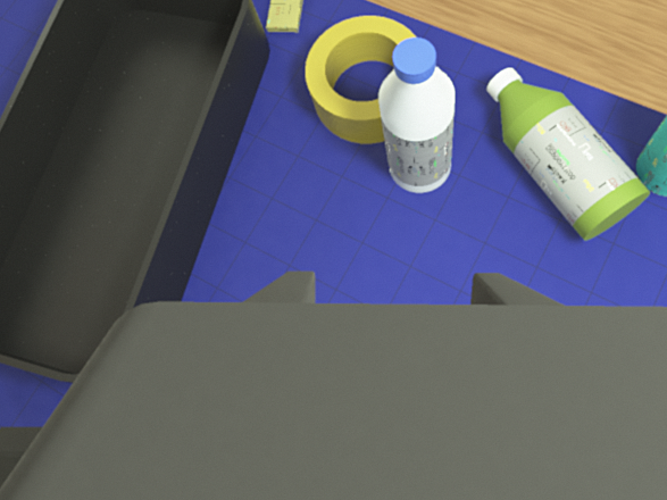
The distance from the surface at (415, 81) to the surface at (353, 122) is 14.6 cm.
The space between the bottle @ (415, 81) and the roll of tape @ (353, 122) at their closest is 0.8 cm.
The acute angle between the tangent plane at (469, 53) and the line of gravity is 90°.
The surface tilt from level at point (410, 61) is 0°.
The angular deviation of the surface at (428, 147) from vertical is 0°.
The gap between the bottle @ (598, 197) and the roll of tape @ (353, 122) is 5.8 cm.
